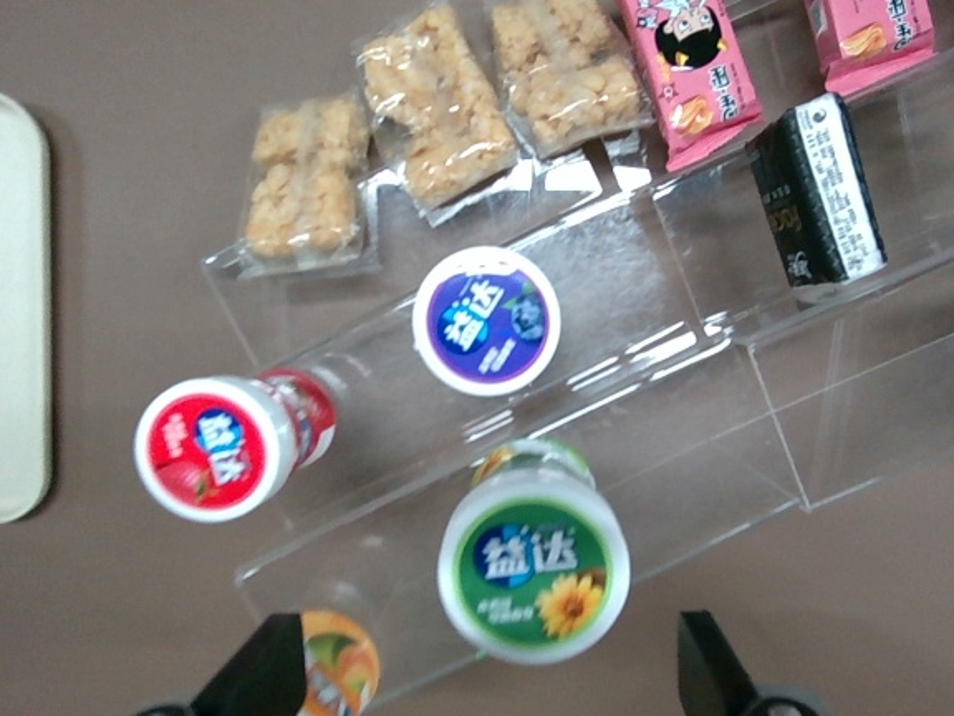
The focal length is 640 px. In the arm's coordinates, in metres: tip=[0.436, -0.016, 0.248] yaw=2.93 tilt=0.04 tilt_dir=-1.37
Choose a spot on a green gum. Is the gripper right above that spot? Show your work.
Green gum: at (534, 567)
Where the gripper would land: (505, 578)
Offset right in the picture ≈ 0.009 m
Offset up in the picture ≈ 0.003 m
Picture right, in the arm's axes = (cos(yaw), sin(yaw)) = (cos(2.93), sin(2.93)) = (-0.978, 0.210)
Picture up, in the arm's axes = (-sin(yaw), cos(yaw)) = (-0.210, -0.978)
Move = offset right × picture right + offset up × picture up = 0.009 × (-0.978, 0.210) + 0.003 × (-0.210, -0.978) = (-0.009, -0.001) m
New position = tip + move = (0.436, -0.016) + (-0.009, -0.001) = (0.427, -0.017) m
Length of the move = √((-0.009)² + (-0.001)²) = 0.009 m
Lined up (within 0.02 m)? 0.009 < 0.02, so yes
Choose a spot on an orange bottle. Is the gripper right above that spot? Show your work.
Orange bottle: at (318, 705)
Where the gripper would land: (505, 578)
Offset right in the picture ≈ -0.066 m
Offset up in the picture ≈ -0.054 m
Picture right, in the arm's axes = (cos(yaw), sin(yaw)) = (cos(2.93), sin(2.93)) = (-0.978, 0.210)
Picture up, in the arm's axes = (-sin(yaw), cos(yaw)) = (-0.210, -0.978)
Move = offset right × picture right + offset up × picture up = -0.066 × (-0.978, 0.210) + (-0.054) × (-0.210, -0.978) = (0.076, 0.039) m
New position = tip + move = (0.436, -0.016) + (0.076, 0.039) = (0.512, 0.023) m
Length of the move = √(0.076² + 0.039²) = 0.085 m
Lined up (within 0.02 m)? 0.085 ≥ 0.02, so no
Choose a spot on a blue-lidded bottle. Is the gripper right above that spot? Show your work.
Blue-lidded bottle: at (486, 322)
Where the gripper would land: (505, 578)
Offset right in the picture ≈ -0.010 m
Offset up in the picture ≈ 0.074 m
Picture right, in the arm's axes = (cos(yaw), sin(yaw)) = (cos(2.93), sin(2.93)) = (-0.978, 0.210)
Picture up, in the arm's axes = (-sin(yaw), cos(yaw)) = (-0.210, -0.978)
Move = offset right × picture right + offset up × picture up = -0.010 × (-0.978, 0.210) + 0.074 × (-0.210, -0.978) = (-0.006, -0.074) m
New position = tip + move = (0.436, -0.016) + (-0.006, -0.074) = (0.430, -0.090) m
Length of the move = √((-0.006)² + (-0.074)²) = 0.074 m
Lined up (within 0.02 m)? 0.074 ≥ 0.02, so no
